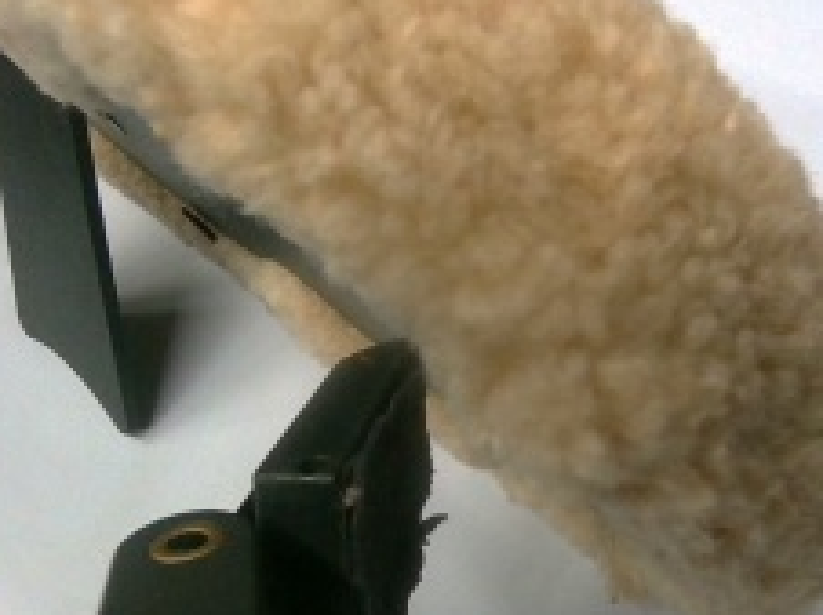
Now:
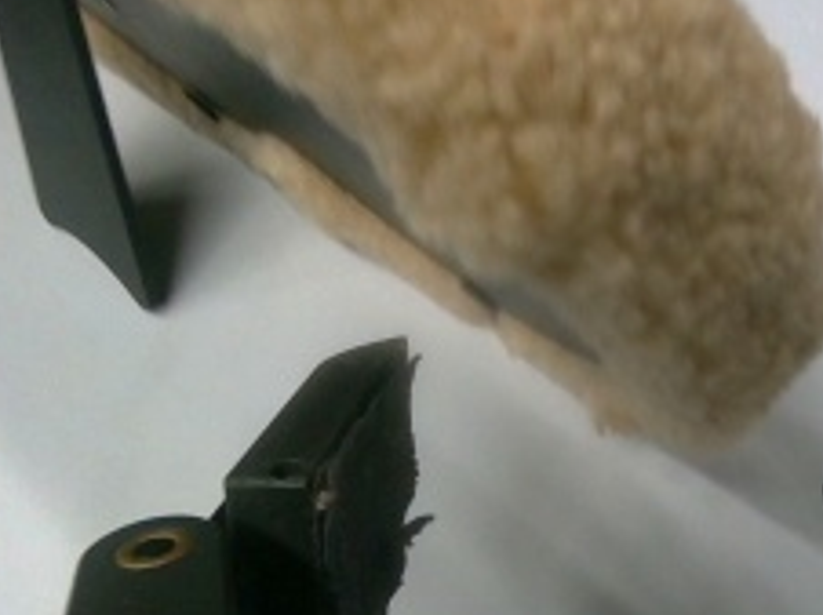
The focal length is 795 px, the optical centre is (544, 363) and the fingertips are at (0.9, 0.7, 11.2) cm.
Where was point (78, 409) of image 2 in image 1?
[42, 541]
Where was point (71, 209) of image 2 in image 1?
[53, 324]
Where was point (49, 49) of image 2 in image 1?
[52, 170]
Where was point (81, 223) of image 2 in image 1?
[63, 340]
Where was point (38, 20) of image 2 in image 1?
[43, 138]
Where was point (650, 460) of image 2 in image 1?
out of view
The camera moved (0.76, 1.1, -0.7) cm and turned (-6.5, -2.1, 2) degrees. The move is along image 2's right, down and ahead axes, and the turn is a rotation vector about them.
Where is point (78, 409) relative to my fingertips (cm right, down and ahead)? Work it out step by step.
In image 1: (42, 541)
Lens distortion: small
Corrected for the turn = (42, 541) rotated by (6.5, 2.1, -2) degrees = (96, 462)
Parallax in y = 462 − 409 = 53 px
Pixels from centre = 462 − 363 = 99 px
Depth = (focal length × move down − pixels from centre × move ahead) ÷ parallax = (795 × 1.1 − 99 × (-0.7)) ÷ 53 = (874.5 − (-69.3)) ÷ 53 = 943.8 ÷ 53 = 17.8 cm
Right of the camera = (x − centre x) × depth ÷ focal length = (78 − 544) × 17.8 ÷ 795 = -10.4 cm
Down from the camera = (y − centre y) × depth ÷ focal length = (409 − 363) × 17.8 ÷ 795 = 1.0 cm
From the fingertips = (right, down, depth) − fingertips = (-10.4, 1.0, 17.8) − (0.9, 0.7, 11.2) = (-11.3, 0.3, 6.6) cm
Would closing now pinch that exact spot? no
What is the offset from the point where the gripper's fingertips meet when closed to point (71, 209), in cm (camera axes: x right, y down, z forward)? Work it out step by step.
In image 1: (53, 324)
Lens distortion: small
Corrected for the turn = (53, 324) rotated by (6.5, 2.1, -2) degrees = (85, 251)
Parallax in y = 251 − 209 = 42 px
Pixels from centre = 251 − 363 = -112 px
Depth = (focal length × move down − pixels from centre × move ahead) ÷ parallax = (795 × 1.1 − (-112) × (-0.7)) ÷ 42 = (874.5 − 78.4) ÷ 42 = 796.1 ÷ 42 = 19.0 cm
Right of the camera = (x − centre x) × depth ÷ focal length = (71 − 544) × 19.0 ÷ 795 = -11.3 cm
Down from the camera = (y − centre y) × depth ÷ focal length = (209 − 363) × 19.0 ÷ 795 = -3.7 cm
From the fingertips = (right, down, depth) − fingertips = (-11.3, -3.7, 19.0) − (0.9, 0.7, 11.2) = (-12.2, -4.4, 7.8) cm
Would closing now pinch that exact spot? no
